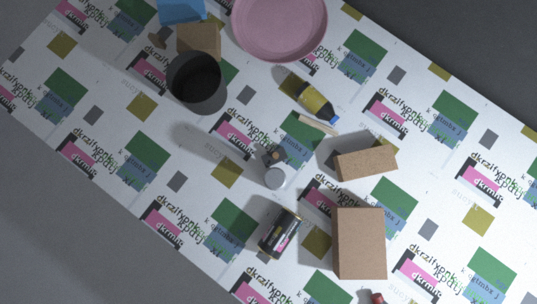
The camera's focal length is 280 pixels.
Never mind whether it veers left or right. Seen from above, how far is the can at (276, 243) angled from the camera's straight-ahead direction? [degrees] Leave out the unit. 36
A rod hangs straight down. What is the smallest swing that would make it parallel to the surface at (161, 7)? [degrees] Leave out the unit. 90
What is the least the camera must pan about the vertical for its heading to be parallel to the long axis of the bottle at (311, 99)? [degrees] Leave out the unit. 44
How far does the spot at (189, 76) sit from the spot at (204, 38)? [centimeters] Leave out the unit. 11
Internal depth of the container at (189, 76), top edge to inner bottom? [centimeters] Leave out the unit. 12
